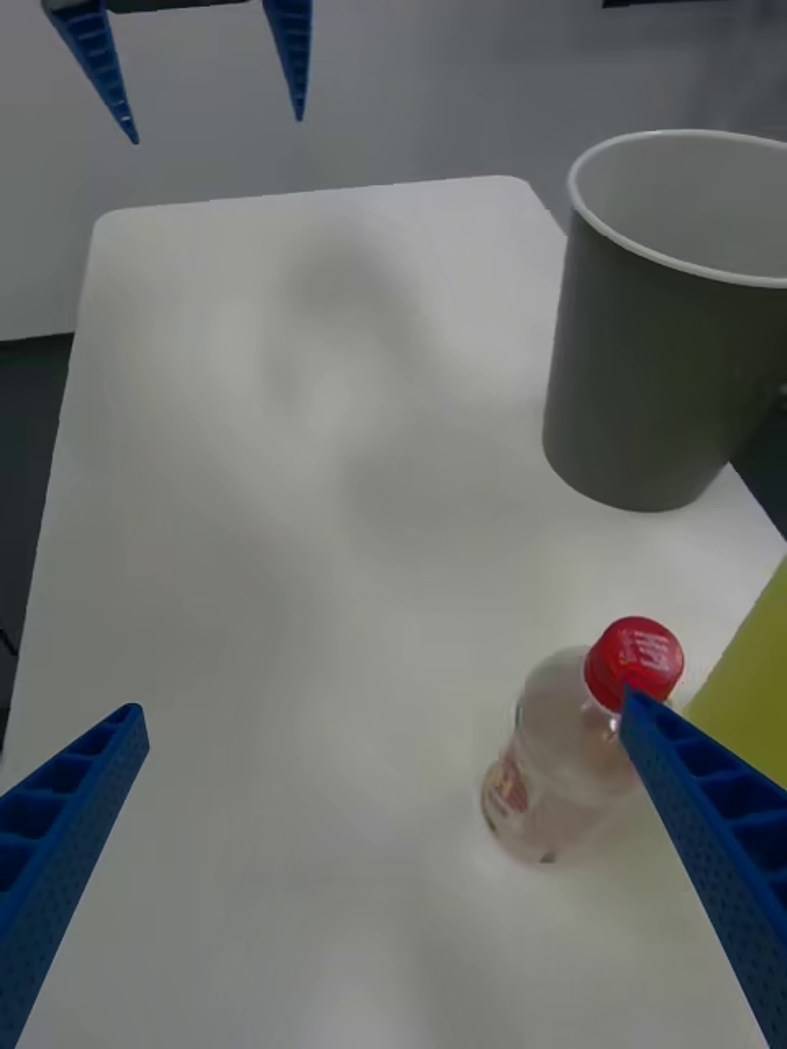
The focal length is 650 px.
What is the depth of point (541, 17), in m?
1.507
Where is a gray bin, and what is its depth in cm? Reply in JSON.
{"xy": [655, 328], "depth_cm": 40.6}
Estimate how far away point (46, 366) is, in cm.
185.4
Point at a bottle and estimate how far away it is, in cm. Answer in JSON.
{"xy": [568, 762], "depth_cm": 26.4}
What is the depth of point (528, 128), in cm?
170.6
